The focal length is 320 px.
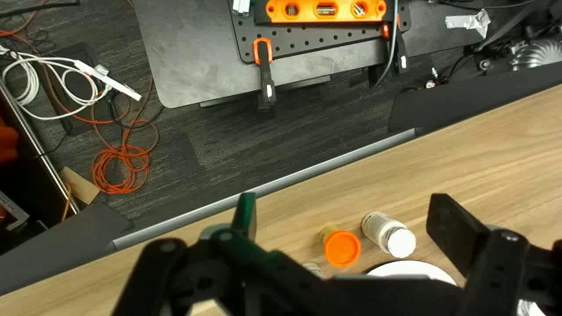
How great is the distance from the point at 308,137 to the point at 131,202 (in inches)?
35.22

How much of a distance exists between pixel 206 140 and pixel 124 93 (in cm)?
42.1

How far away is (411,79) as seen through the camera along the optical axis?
1634 millimetres

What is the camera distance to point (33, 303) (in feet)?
1.472

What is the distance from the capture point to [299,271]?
0.295ft

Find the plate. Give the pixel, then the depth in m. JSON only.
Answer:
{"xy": [415, 268], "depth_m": 0.496}

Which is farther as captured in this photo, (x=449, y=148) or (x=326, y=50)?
(x=326, y=50)

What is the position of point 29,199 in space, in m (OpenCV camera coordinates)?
(-1.069, 0.169, 1.360)

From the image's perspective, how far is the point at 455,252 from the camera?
13.5 cm

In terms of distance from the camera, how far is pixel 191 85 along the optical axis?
0.531 m

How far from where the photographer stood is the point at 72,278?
452 mm

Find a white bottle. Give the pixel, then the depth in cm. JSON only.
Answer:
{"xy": [388, 235], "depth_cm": 43.0}

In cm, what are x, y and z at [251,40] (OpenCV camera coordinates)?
(-5.1, -19.7, 53.2)

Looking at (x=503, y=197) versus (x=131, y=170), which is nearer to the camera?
(x=503, y=197)

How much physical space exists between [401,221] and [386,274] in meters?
0.085

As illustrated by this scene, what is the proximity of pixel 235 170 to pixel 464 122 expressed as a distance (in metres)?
1.172

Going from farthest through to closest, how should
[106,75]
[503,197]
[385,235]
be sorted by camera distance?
[106,75], [503,197], [385,235]

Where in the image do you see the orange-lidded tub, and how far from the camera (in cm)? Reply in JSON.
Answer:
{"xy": [342, 248], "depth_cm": 44.7}

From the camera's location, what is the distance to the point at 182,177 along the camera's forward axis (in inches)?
60.25

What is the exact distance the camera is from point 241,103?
5.048ft
